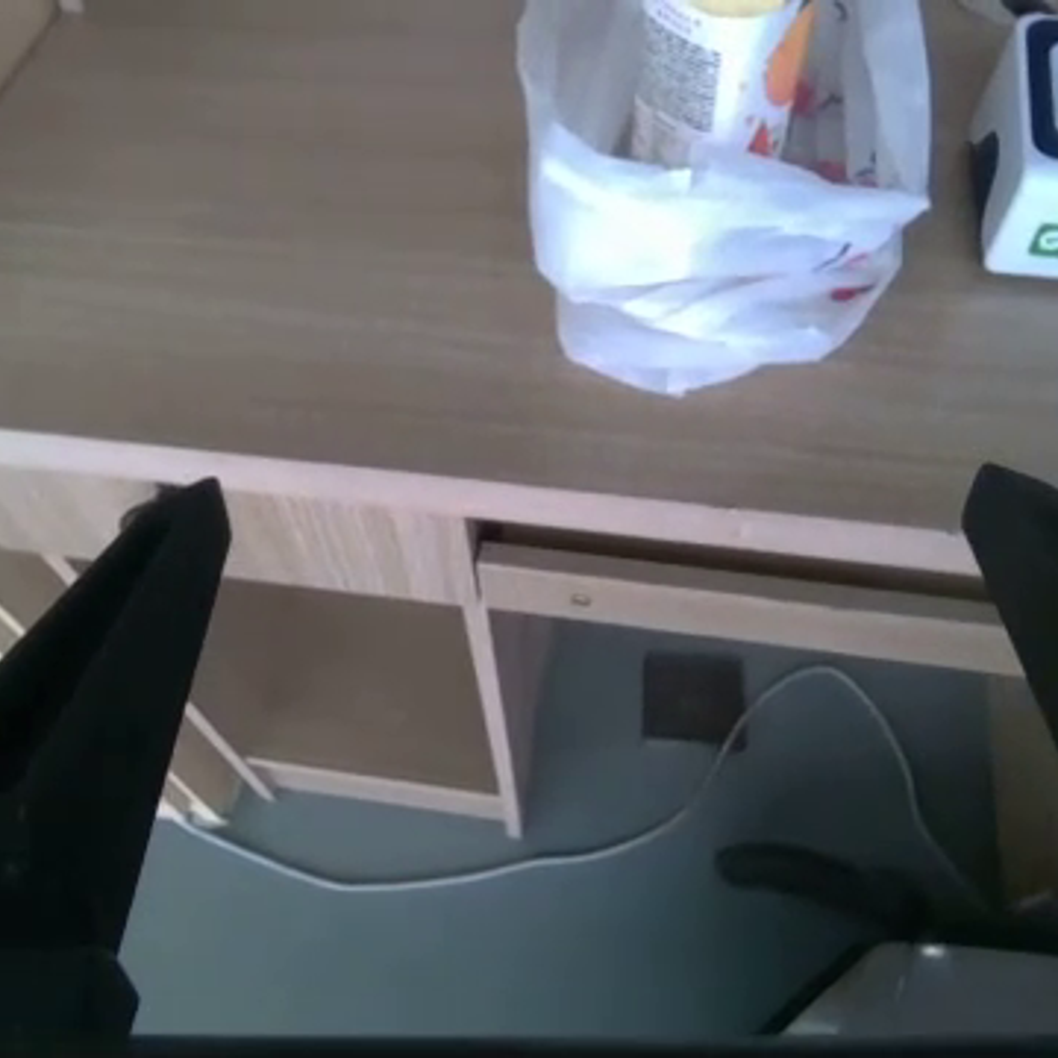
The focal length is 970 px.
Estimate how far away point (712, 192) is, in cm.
35.4
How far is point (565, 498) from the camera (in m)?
0.400
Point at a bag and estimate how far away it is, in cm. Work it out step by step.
Pixel: (721, 263)
Endpoints: (530, 198), (927, 198)
Size in pixels = 927 - 530 = 397 px
Actual size: about 15.8 cm
Depth = focal length * actual size / size in pixels = 970 * 15.8 / 397 = 38.6 cm
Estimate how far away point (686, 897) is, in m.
0.970
